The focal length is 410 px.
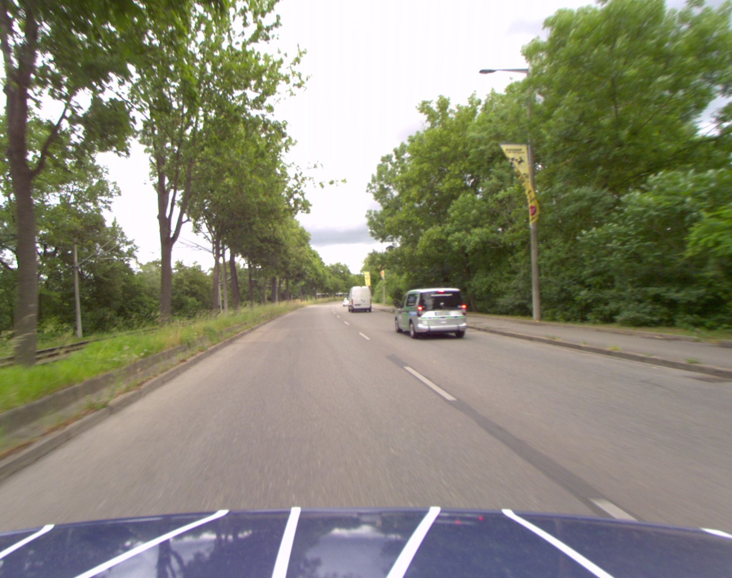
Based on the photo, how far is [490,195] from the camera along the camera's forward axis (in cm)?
2643

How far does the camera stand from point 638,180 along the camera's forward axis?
684 inches

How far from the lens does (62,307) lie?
3198cm

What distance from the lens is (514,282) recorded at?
21722 mm

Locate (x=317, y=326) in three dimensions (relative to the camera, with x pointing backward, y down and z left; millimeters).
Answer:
(-21783, 1998, 2780)

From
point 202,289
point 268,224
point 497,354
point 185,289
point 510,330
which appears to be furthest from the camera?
point 202,289

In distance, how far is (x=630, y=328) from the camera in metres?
14.4

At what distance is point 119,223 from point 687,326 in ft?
140

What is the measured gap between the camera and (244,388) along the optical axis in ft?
24.8

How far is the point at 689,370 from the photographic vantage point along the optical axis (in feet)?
28.5

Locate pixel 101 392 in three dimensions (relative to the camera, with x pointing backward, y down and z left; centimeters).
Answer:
(-572, 160, 413)

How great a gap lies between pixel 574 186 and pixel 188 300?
1899 inches

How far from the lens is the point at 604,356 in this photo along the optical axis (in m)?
11.0

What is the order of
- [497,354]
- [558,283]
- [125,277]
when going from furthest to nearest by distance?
[125,277], [558,283], [497,354]

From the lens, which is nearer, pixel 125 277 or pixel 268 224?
pixel 268 224

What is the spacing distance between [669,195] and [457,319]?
8.81 meters

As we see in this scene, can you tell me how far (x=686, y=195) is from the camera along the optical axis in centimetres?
1290

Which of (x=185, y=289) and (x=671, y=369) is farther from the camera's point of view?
(x=185, y=289)

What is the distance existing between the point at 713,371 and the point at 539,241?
1296 centimetres

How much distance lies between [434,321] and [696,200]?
24.1 feet

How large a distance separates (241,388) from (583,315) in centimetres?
1506

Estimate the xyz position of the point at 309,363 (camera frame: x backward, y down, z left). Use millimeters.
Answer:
(-10411, 1902, 1536)

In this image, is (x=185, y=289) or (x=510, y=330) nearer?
(x=510, y=330)
